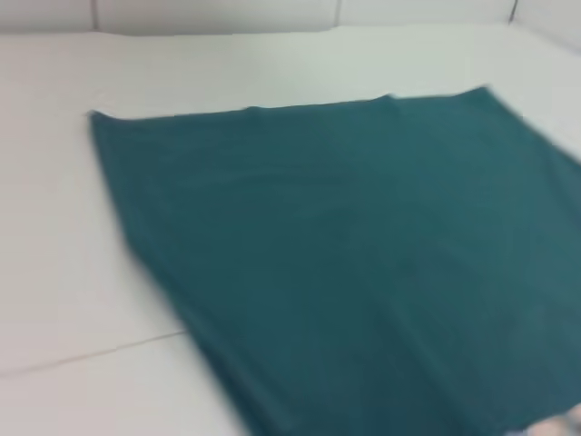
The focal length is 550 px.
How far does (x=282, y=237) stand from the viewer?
48.0 cm

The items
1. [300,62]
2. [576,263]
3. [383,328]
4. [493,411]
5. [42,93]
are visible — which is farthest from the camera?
[300,62]

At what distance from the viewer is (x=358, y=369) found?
37.2 centimetres

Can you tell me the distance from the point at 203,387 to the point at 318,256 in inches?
6.06

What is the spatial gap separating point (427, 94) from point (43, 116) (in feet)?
1.585

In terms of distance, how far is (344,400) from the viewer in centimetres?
35.2

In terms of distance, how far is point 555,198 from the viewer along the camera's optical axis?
0.564m

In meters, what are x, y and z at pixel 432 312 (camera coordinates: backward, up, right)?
(-0.419, -0.068, 0.111)

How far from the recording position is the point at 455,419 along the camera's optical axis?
1.130 feet

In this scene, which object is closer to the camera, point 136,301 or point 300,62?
point 136,301

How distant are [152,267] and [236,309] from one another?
0.081m

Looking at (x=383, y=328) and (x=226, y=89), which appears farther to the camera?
(x=226, y=89)

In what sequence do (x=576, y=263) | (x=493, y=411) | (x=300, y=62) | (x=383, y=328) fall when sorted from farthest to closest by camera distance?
(x=300, y=62) > (x=576, y=263) > (x=383, y=328) > (x=493, y=411)

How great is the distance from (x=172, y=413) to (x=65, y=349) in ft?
0.298

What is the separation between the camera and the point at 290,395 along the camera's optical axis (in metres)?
0.352

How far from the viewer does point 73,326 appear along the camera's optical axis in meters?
0.390

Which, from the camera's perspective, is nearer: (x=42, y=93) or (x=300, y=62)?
(x=42, y=93)

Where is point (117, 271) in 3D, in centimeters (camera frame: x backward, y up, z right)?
(-43.6, -3.9, -13.1)

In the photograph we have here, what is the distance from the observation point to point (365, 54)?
85.8 cm

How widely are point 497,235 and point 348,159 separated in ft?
0.568

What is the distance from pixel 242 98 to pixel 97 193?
0.836ft

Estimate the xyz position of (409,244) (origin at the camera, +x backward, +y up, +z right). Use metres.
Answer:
(-0.485, -0.020, 0.109)

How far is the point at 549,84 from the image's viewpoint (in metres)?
0.819
